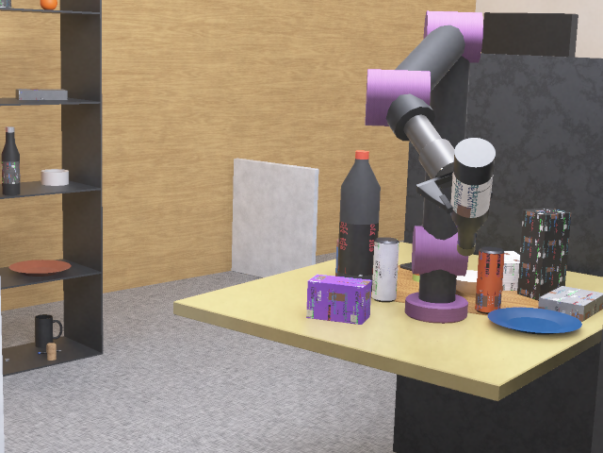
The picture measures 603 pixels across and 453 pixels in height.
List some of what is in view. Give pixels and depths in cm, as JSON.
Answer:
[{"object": "bottle", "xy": [471, 190], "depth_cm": 149.0}]

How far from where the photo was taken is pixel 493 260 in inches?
80.62

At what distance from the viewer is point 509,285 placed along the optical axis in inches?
89.52

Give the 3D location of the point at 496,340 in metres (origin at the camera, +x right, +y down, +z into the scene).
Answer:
(0.371, 0.216, 1.896)

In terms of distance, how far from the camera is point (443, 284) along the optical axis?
6.573 feet

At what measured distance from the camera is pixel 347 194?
7.152 feet

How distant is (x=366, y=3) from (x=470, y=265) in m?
3.295

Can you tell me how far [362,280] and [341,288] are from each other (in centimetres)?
5.7

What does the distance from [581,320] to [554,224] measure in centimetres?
24.0

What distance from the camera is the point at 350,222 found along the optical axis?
2.184 m

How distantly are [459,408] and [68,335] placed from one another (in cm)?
176.2

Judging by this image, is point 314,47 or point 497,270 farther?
point 314,47

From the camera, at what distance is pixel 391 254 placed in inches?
83.34

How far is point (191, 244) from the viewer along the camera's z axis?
4943 millimetres

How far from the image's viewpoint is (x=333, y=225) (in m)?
5.632

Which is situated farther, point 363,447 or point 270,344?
point 270,344

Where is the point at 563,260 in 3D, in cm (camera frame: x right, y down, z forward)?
(58.4, 7.6, 221.2)

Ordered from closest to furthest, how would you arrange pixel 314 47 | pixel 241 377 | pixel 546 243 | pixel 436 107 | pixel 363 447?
pixel 436 107 < pixel 546 243 < pixel 363 447 < pixel 241 377 < pixel 314 47
